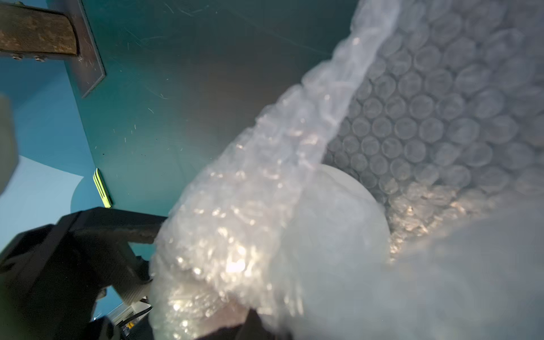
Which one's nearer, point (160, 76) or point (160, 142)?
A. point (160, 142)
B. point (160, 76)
B
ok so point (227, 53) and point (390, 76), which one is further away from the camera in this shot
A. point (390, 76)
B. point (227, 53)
B
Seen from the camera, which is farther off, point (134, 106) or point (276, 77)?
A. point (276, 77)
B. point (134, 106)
B
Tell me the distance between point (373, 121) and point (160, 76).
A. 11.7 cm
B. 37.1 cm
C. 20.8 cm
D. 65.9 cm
C
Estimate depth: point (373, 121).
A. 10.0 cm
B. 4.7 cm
A
